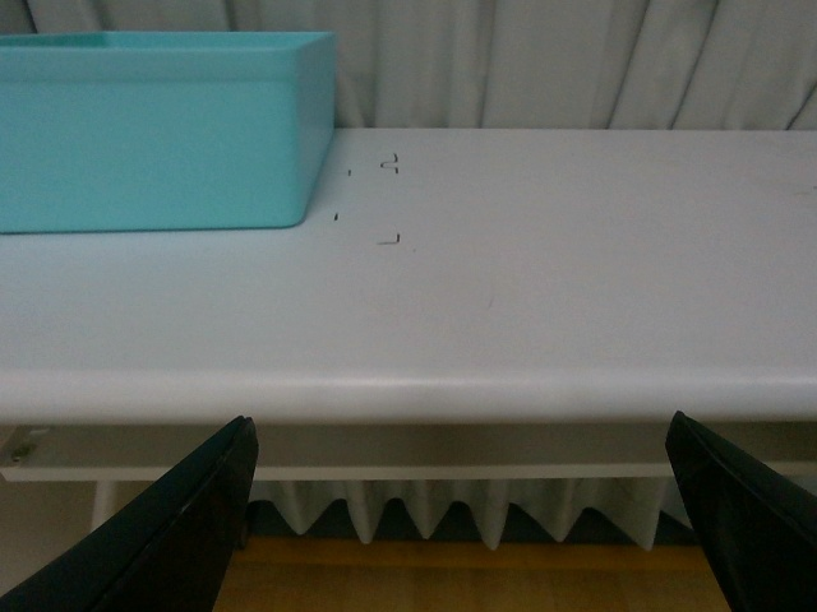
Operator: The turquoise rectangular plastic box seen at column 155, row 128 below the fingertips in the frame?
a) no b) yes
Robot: a)
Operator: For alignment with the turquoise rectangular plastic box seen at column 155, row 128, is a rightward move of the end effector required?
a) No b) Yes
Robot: a)
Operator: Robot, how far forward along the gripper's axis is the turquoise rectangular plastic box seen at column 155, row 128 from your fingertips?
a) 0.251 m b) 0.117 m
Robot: a)
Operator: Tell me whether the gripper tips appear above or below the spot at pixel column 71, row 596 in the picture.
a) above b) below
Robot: a)
